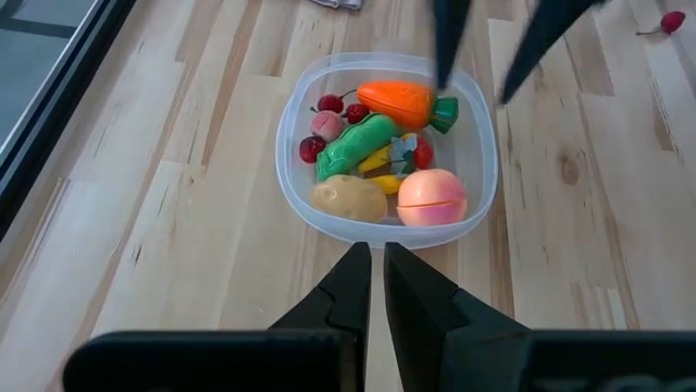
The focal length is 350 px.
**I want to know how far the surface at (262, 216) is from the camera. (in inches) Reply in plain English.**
It's roughly 11.8 inches from the lens.

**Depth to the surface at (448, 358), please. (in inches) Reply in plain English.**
Looks like 2.3 inches.

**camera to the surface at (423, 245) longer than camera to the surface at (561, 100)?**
no

